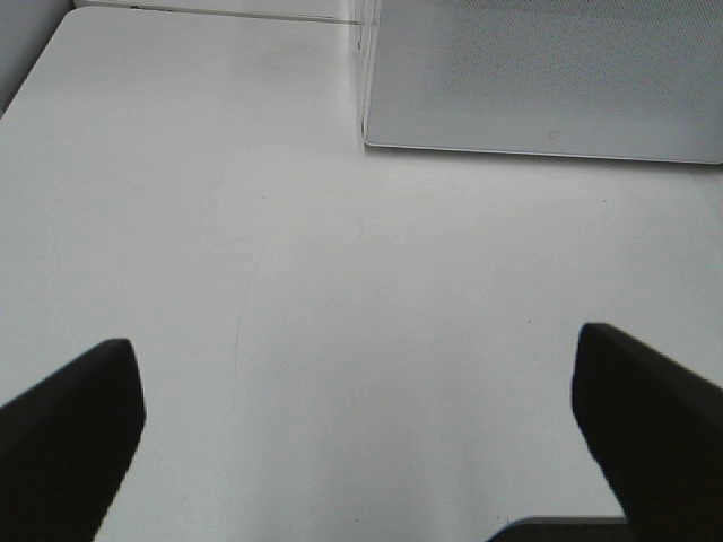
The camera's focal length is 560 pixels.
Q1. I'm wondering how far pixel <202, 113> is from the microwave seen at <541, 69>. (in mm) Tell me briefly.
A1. Just about 323 mm.

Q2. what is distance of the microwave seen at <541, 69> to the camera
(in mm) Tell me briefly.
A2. Its depth is about 470 mm.

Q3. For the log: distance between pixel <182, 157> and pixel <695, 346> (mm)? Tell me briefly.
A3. Approximately 453 mm.

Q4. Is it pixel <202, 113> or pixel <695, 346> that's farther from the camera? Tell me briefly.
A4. Pixel <202, 113> is deeper.

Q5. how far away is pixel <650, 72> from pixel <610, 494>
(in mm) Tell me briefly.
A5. Around 337 mm.

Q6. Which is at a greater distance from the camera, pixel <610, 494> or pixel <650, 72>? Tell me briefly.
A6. Pixel <650, 72> sits farther back.

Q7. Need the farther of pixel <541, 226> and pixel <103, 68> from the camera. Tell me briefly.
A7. Pixel <103, 68> is further.

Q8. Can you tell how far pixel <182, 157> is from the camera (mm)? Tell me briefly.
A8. Estimated at 517 mm.

